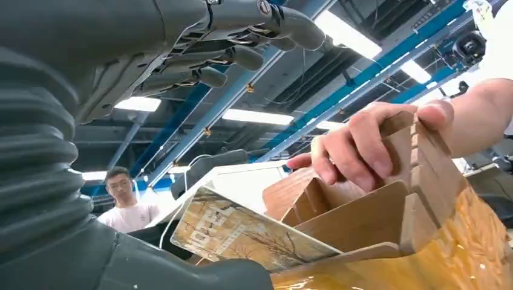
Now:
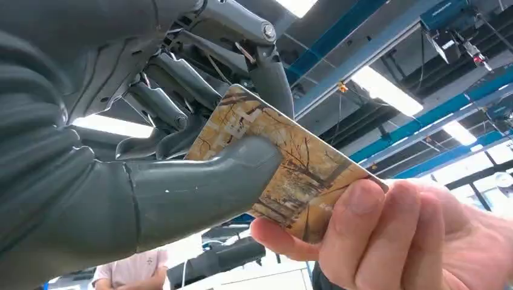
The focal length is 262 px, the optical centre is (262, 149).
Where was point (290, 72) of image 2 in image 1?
hidden
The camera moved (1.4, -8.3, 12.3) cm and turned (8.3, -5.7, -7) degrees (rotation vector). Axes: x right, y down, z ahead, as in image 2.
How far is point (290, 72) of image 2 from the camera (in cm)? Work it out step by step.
Same point in image 1: hidden, so can't triangulate
Depth ≈ 252.5 cm
